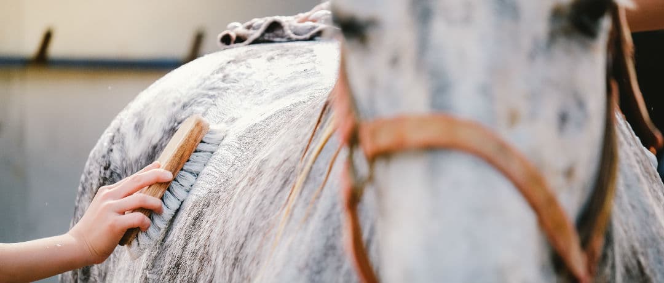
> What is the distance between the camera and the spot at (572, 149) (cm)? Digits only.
64.3
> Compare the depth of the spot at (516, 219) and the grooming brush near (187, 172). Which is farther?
grooming brush near (187, 172)
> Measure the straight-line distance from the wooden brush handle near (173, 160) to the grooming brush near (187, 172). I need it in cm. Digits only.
3.1
